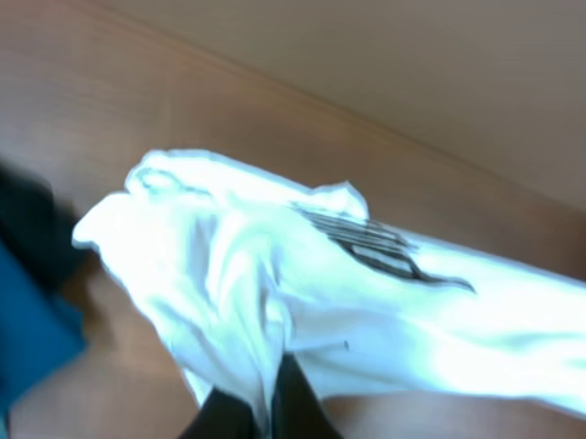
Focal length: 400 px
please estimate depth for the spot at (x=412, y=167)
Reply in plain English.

Somewhere near 0.591 meters.

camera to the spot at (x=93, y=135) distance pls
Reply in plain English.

Roughly 0.425 meters.

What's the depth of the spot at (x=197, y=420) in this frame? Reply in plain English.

It's roughly 0.059 meters from the lens.

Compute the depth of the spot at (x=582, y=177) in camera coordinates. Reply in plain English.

About 0.587 meters.

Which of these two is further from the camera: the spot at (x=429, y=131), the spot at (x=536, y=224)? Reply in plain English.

The spot at (x=536, y=224).

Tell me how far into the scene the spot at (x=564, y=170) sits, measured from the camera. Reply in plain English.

Around 0.579 meters.

